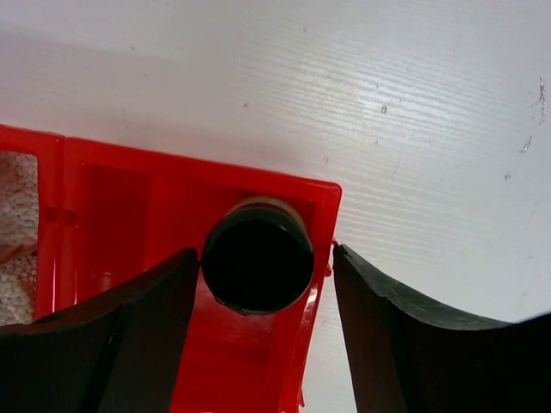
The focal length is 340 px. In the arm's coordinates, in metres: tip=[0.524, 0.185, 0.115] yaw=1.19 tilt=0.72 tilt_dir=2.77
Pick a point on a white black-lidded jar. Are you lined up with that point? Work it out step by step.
White black-lidded jar: pixel (256, 260)
Spot straight below the gripper: (265, 252)
Offset right in the image ~ -0.001 m
Offset up in the image ~ 0.004 m
Image right, in the arm's axes = (cos(yaw), sin(yaw)) = (cos(1.19), sin(1.19)) = (0.372, 0.928)
Image up, in the arm's axes = (-sin(yaw), cos(yaw)) = (-0.928, 0.372)
Move = offset right * image right + offset up * image up = -0.001 * (0.372, 0.928) + 0.004 * (-0.928, 0.372) = (-0.004, 0.001) m
Target = tip + move = (0.524, 0.185) + (-0.004, 0.001) = (0.520, 0.186) m
Distance to move = sqrt((-0.004)**2 + 0.001**2) = 0.004 m
Lined up (within 0.02 m)? 0.004 < 0.02, so yes
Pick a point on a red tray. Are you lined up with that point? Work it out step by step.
Red tray: pixel (228, 370)
Spot straight below the gripper: (265, 252)
Offset right in the image ~ -0.032 m
Offset up in the image ~ -0.110 m
Image right, in the arm's axes = (cos(yaw), sin(yaw)) = (cos(1.19), sin(1.19)) = (0.372, 0.928)
Image up, in the arm's axes = (-sin(yaw), cos(yaw)) = (-0.928, 0.372)
Move = offset right * image right + offset up * image up = -0.032 * (0.372, 0.928) + (-0.110) * (-0.928, 0.372) = (0.090, -0.071) m
Target = tip + move = (0.524, 0.185) + (0.090, -0.071) = (0.614, 0.114) m
Distance to move = sqrt(0.090**2 + (-0.071)**2) = 0.115 m
Lined up (within 0.02 m)? 0.115 >= 0.02, so no
